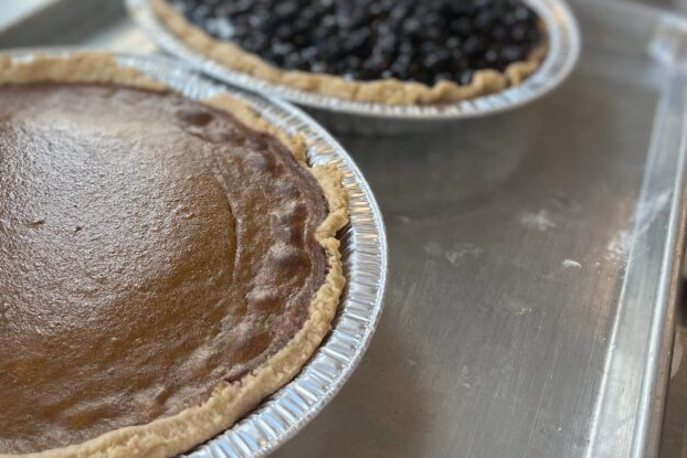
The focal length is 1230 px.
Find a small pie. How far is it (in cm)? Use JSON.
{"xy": [353, 17], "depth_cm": 69.8}
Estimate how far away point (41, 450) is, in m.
0.464
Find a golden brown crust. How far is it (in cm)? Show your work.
Location: (337, 82)
Edges: (157, 17), (527, 78)
Apparent size = sqrt((527 - 157)^2 + (78 - 17)^2) = 375 px
Real size: about 19.9 cm
Depth = focal length * real size / apparent size = 1230 * 19.9 / 375 = 65.3 cm
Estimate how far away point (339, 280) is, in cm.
52.8
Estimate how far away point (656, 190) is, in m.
0.641
